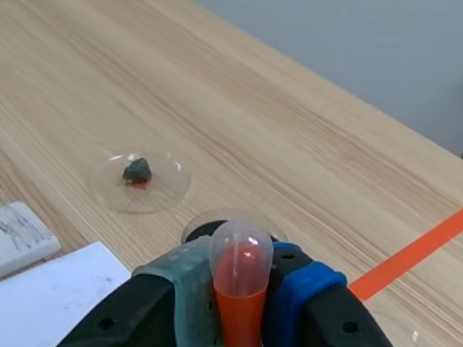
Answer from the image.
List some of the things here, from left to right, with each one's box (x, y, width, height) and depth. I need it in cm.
- clear petri dish: [90, 149, 101, 64], 52.1 cm
- dark brown rock: [123, 158, 29, 27], 50.9 cm
- clear petri dish: [181, 208, 107, 35], 49.0 cm

